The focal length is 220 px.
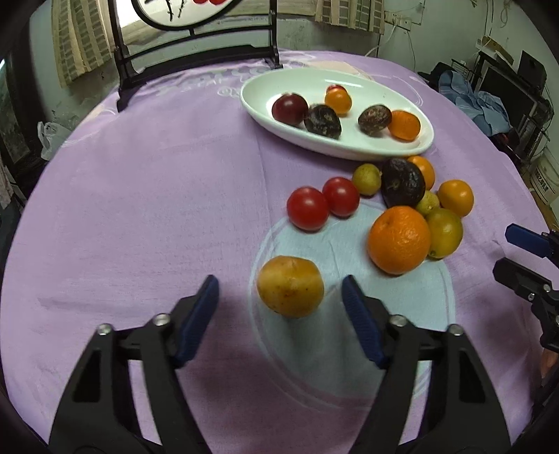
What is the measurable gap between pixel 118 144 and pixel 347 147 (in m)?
0.291

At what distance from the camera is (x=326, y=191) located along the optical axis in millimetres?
155

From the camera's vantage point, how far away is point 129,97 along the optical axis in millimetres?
332

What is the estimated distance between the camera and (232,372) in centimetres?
10.1

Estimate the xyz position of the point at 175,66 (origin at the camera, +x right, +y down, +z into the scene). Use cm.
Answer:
(-22.7, -33.9, 33.8)

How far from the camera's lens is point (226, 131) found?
0.227 m

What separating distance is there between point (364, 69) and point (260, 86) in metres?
0.295

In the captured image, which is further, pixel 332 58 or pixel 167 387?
pixel 332 58

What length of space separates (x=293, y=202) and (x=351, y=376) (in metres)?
0.120

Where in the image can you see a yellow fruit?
[290, 285]

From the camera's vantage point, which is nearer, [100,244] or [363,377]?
[363,377]

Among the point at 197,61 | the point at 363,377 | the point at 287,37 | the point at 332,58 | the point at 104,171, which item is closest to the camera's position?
the point at 363,377

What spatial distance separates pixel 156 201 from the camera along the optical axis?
0.557 ft

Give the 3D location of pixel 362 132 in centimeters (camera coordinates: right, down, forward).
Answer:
(9.9, -10.5, 22.6)

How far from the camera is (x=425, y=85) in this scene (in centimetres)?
37.1

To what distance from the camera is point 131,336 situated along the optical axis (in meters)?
0.062

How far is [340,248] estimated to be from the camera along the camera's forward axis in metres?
0.149

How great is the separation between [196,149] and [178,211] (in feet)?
0.267
